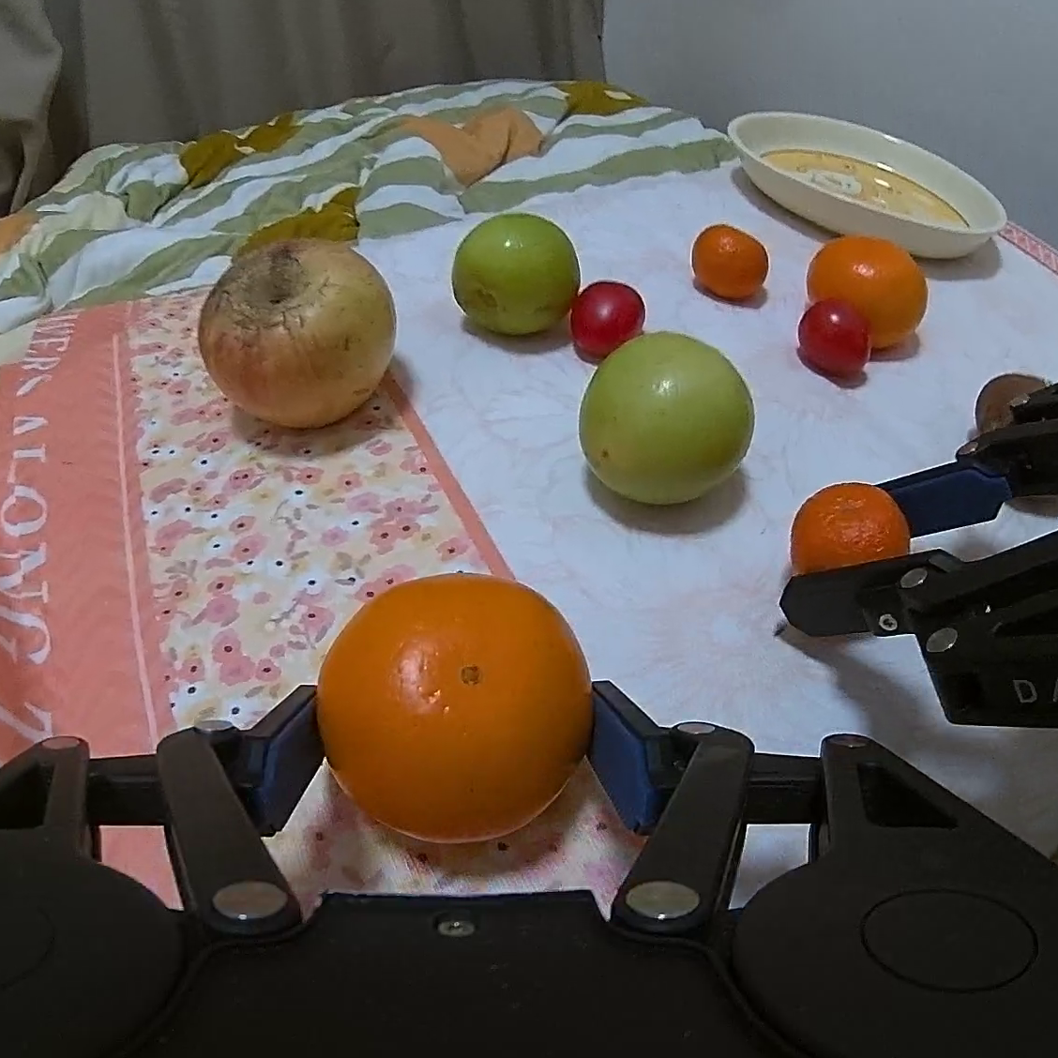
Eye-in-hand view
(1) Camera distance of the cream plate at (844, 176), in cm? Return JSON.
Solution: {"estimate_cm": 39.9}
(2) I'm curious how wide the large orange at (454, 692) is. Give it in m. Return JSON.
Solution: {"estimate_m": 0.055}
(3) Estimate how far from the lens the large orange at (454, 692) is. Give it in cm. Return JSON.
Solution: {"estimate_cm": 12.7}
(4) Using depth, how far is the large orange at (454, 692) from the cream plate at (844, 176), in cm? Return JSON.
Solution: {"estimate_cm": 48.6}
